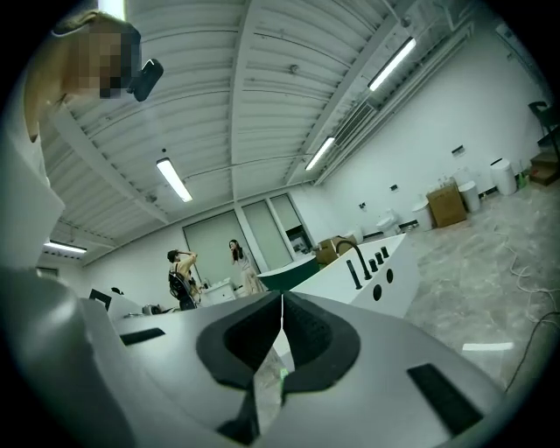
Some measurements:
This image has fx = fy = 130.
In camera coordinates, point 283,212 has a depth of 4.2 m.
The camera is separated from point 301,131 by 2.4 m.
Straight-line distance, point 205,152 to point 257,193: 2.0 m.
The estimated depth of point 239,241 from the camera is 3.5 m.
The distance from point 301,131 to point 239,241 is 3.1 m.
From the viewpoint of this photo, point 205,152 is 1.8 m away.
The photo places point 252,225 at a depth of 3.8 m.
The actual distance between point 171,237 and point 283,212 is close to 3.4 m.
